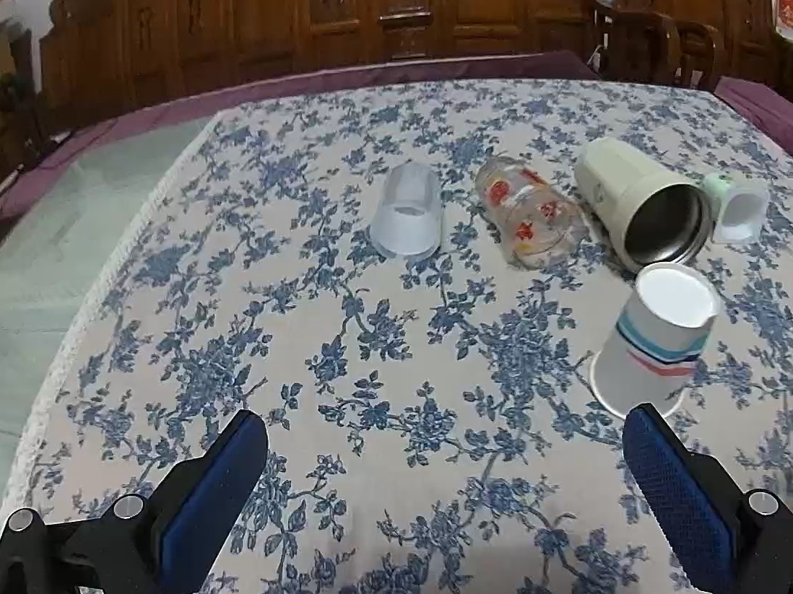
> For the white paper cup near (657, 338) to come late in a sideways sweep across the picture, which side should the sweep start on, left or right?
Left
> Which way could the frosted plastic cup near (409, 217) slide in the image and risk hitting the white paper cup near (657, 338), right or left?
Right
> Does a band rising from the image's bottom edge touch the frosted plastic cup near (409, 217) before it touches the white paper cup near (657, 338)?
No
